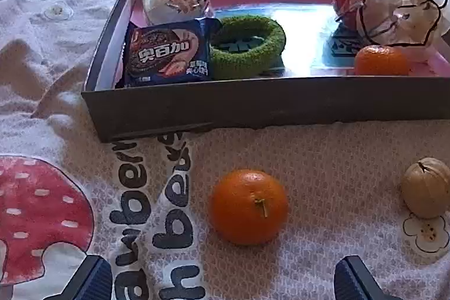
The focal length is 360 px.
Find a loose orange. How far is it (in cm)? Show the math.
Pixel: (249, 207)
Edge pixels: (207, 207), (288, 207)
Size in the image = 288 - 207 = 81 px
Physical size ≈ 4.0 cm
Depth = focal length × physical size / size in the image = 360 × 4.0 / 81 = 17.8 cm
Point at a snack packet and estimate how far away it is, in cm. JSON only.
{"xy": [166, 53], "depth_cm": 22.6}
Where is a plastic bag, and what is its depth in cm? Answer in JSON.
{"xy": [409, 3], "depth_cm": 25.9}
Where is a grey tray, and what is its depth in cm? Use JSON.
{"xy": [291, 112], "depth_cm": 22.5}
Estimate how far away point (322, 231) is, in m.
0.187
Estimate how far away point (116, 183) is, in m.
0.195
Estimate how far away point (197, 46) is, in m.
0.225
